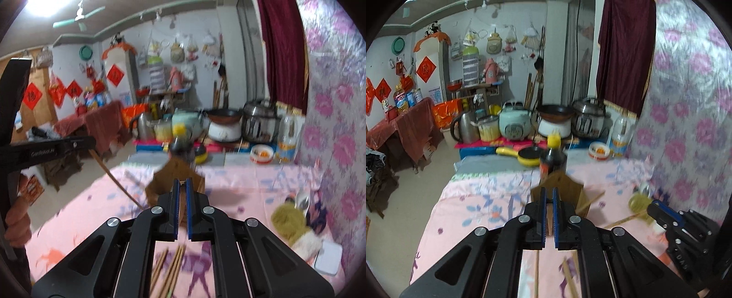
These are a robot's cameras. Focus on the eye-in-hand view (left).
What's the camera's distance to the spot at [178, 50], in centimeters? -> Roughly 196.5cm from the viewpoint.
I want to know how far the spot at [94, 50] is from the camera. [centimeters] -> I'd estimate 210.1cm.
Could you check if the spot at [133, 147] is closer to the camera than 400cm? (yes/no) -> Yes
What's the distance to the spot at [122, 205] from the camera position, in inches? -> It's 17.7in away.
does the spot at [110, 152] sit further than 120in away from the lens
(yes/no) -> No
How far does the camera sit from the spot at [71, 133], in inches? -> The spot at [71, 133] sits about 57.5in away.
